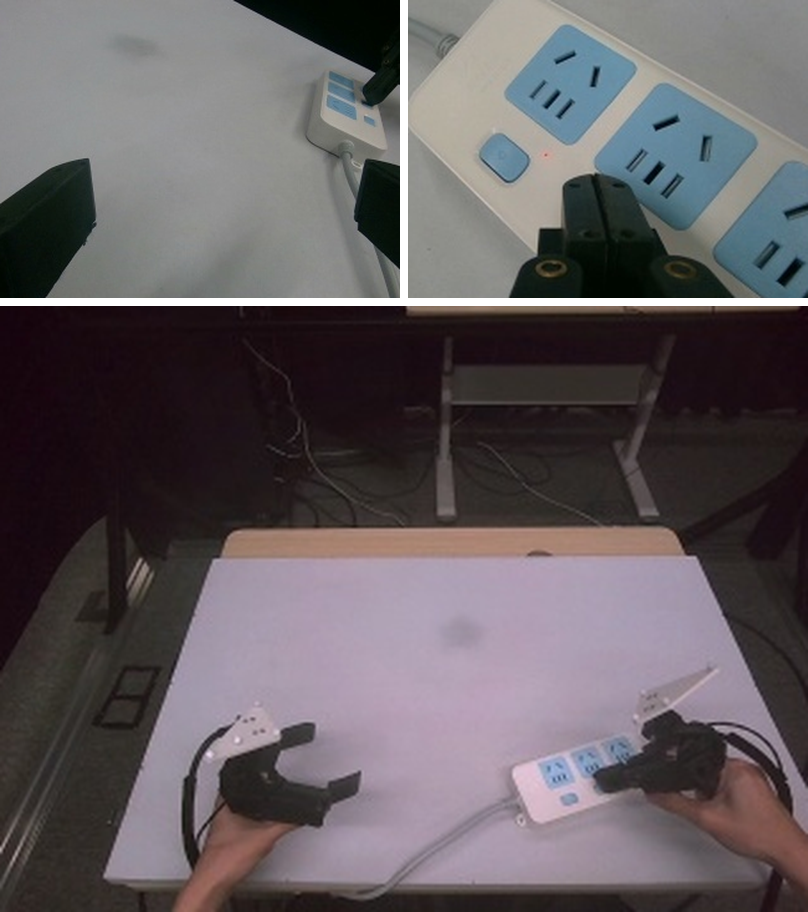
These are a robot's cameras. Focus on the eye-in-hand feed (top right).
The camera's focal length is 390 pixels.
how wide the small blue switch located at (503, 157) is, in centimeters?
1.1 cm
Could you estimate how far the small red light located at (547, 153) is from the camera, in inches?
Roughly 4.9 in from the viewpoint.
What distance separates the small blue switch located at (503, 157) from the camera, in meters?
Somewhere near 0.128 m.
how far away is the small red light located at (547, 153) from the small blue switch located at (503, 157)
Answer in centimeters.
It comes to 1.5 cm.
